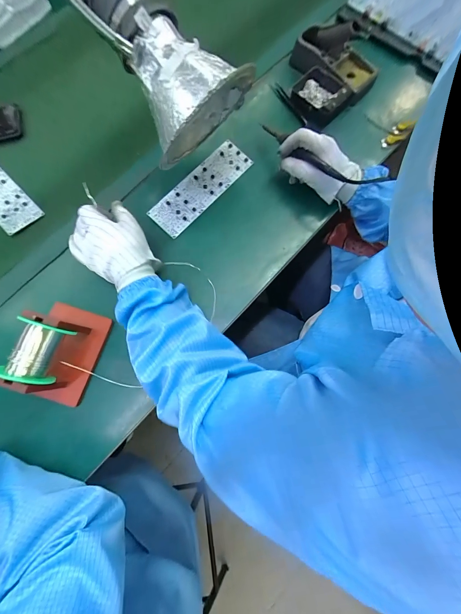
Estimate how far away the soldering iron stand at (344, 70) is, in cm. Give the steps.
Edges: (323, 25), (323, 127)
Actual size: about 19.2 cm
Apparent size = 127 - 25 = 102 px
Focal length: about 250 px
Distance = focal length * actual size / apparent size = 250 * 19.2 / 102 = 47.1 cm
